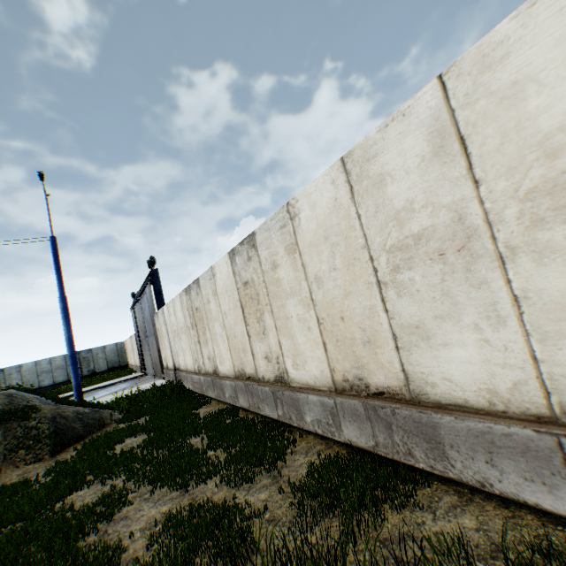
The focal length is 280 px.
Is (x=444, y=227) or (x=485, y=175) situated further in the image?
(x=444, y=227)

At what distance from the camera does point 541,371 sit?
2146 mm

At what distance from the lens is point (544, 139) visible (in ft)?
6.42

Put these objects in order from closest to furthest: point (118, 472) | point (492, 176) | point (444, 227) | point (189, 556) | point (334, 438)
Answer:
point (492, 176) → point (444, 227) → point (189, 556) → point (334, 438) → point (118, 472)

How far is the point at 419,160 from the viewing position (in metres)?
2.67

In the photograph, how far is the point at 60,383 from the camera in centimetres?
3031

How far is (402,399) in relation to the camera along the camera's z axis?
10.5 feet

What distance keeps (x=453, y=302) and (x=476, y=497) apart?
6.27 feet

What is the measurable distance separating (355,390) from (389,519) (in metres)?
1.35

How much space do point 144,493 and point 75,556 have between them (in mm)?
1182

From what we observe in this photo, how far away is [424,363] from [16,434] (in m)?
9.93

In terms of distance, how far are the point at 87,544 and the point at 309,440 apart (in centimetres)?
309

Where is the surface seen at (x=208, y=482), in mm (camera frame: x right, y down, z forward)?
(-1108, 2956, 4195)

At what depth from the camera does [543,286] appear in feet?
6.79

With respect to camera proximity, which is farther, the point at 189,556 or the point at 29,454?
the point at 29,454

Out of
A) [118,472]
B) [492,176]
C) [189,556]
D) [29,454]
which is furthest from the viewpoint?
[29,454]

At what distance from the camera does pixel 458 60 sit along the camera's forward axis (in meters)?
2.30

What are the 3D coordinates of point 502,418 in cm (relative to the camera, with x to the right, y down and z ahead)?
(187, 115, 240)

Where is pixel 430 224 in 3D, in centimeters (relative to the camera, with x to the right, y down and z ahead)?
(139, -56, 267)

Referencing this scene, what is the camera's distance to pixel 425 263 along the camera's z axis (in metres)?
2.76

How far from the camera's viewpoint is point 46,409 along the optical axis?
832cm

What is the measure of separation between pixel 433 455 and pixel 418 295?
166cm
